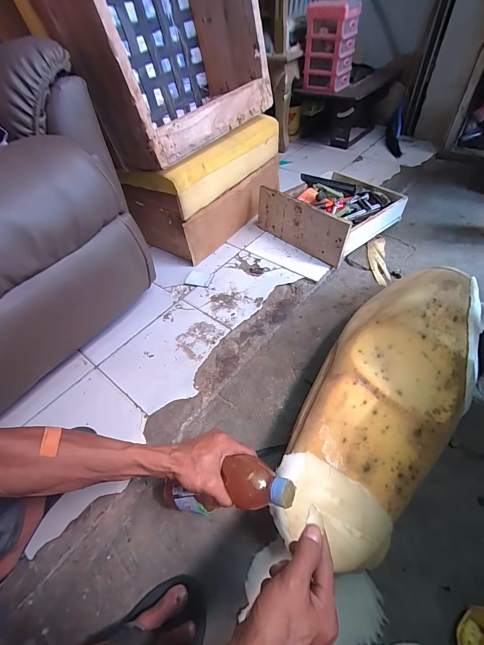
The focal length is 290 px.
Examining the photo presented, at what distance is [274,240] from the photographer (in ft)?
3.447

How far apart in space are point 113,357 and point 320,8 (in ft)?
4.932

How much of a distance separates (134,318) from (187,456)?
548 mm

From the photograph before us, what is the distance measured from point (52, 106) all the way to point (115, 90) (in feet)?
0.526

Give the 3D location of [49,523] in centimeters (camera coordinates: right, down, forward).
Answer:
(-35.9, 37.5, 54.8)

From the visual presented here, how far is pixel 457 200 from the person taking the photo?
1132 millimetres

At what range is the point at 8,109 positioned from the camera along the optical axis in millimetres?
551

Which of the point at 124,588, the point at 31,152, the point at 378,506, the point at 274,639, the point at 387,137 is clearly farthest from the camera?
the point at 387,137

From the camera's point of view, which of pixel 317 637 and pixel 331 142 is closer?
pixel 317 637

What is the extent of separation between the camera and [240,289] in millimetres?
901

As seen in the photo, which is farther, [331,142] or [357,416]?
[331,142]

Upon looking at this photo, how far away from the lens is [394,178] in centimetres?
126.7

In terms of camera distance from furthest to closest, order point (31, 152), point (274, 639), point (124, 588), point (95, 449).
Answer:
point (31, 152) > point (124, 588) > point (95, 449) > point (274, 639)

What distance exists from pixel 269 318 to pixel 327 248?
0.997 feet

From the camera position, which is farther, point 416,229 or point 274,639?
point 416,229

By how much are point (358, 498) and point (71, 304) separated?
2.422 ft

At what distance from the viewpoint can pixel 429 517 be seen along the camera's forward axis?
514mm

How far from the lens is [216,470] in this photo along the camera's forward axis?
398 millimetres

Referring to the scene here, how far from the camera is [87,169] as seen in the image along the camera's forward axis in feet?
1.910

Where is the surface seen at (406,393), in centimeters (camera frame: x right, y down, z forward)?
(30.5, 13.1, 54.5)

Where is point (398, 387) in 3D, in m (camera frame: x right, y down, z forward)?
(0.294, 0.122, 0.552)

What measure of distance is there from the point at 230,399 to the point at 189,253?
0.512m

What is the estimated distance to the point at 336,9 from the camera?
1.155 meters
